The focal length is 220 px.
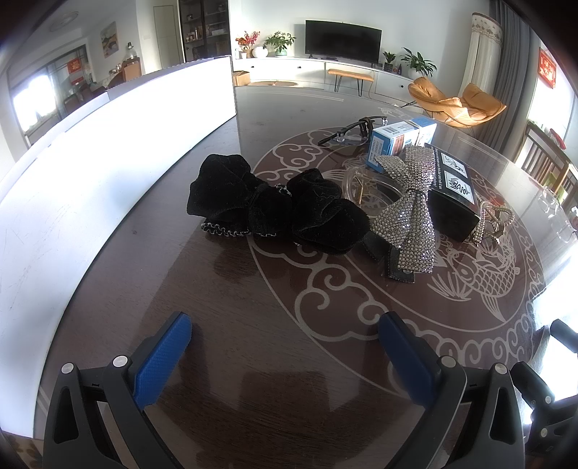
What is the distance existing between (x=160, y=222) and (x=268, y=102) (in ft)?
0.993

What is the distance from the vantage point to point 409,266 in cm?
10.4

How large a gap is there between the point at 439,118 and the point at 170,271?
206.5 cm

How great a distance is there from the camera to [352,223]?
0.111 metres

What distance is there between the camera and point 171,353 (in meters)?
0.085

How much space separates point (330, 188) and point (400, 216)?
1.59 inches

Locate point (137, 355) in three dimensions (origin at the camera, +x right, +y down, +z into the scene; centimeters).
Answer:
(-5.9, 4.2, 6.8)

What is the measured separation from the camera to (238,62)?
2120 mm

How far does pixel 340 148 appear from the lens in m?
0.225

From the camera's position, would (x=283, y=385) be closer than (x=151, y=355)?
No

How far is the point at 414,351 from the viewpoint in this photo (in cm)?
7.2

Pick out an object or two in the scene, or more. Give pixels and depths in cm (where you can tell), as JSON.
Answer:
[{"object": "black velvet bow hair clip", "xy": [274, 207], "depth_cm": 11.6}, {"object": "blue-and-white box", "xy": [397, 139], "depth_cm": 17.1}, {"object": "long white panel", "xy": [90, 173]}, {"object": "silver rhinestone bow clip", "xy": [408, 213], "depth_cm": 10.3}, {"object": "black box", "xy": [452, 191], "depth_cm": 13.2}]

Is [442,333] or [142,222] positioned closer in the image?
[442,333]

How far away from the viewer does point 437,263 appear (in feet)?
0.443

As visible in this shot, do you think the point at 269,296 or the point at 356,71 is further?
the point at 356,71

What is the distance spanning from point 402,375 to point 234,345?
0.275 ft

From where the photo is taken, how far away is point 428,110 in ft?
4.248

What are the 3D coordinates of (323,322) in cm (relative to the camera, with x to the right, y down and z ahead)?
(2.2, 3.9, 11.5)
